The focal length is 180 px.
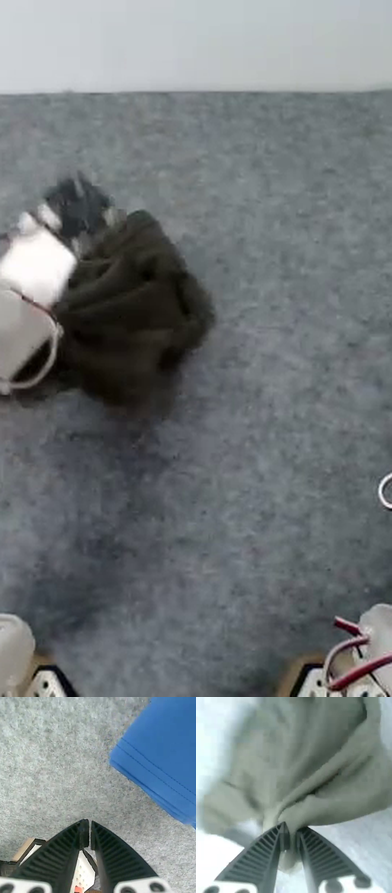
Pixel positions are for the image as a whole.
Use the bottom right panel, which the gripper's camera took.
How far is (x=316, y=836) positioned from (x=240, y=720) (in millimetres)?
208

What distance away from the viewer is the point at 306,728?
0.17 meters

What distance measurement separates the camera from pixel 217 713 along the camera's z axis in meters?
0.25

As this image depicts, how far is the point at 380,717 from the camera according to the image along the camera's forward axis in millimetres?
185

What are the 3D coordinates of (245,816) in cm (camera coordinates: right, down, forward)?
(-5.2, 2.3, 19.9)

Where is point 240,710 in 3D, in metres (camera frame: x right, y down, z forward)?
(-0.069, -0.110, 0.243)

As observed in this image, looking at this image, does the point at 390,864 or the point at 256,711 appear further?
the point at 256,711

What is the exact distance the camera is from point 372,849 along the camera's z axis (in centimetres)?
21.5

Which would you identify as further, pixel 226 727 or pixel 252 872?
pixel 226 727

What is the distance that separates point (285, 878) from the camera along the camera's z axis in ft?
0.82

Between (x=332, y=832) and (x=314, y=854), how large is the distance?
150 millimetres

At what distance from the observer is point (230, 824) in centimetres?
20.7

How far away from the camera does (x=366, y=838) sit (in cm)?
21.6

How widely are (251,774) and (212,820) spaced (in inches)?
2.88

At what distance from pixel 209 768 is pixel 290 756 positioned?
0.15 metres

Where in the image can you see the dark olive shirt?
(330,775)

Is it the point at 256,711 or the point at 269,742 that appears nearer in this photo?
the point at 269,742

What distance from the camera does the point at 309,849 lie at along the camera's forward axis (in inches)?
3.45
